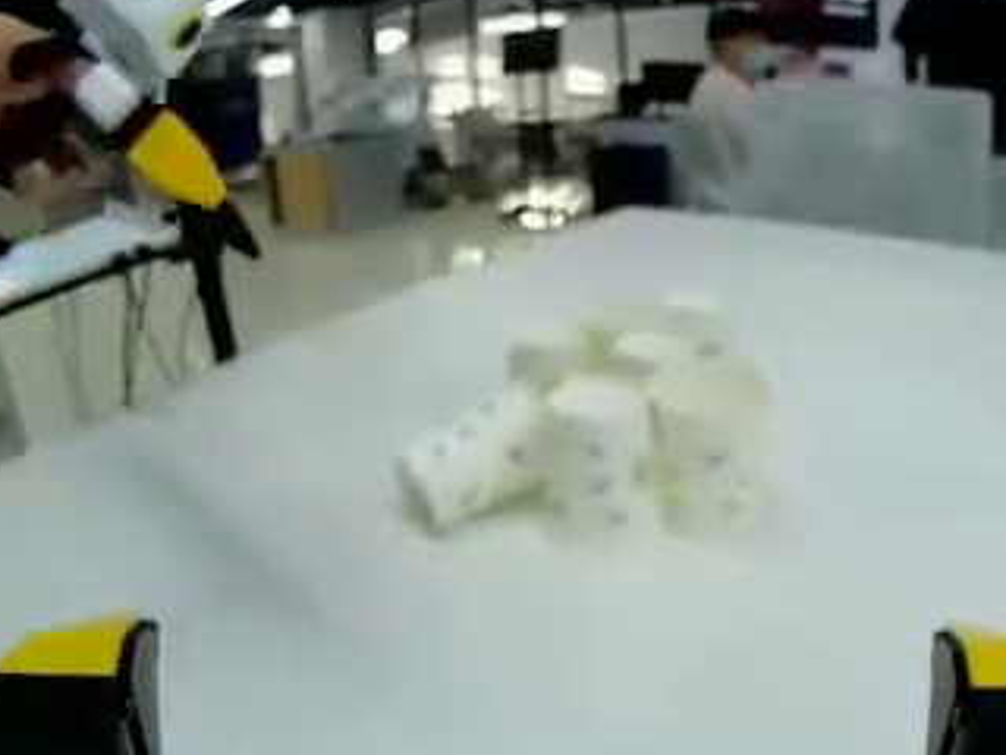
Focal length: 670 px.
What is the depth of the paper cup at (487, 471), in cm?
38.8
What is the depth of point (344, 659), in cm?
28.3
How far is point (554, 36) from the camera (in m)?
4.461
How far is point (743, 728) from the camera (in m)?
0.230
